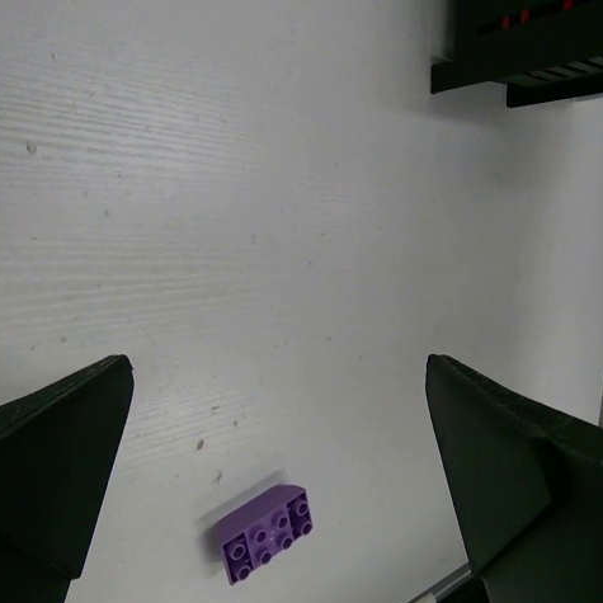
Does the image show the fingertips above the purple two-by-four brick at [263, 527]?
yes
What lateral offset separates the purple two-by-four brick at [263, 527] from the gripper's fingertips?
0.5 inches left
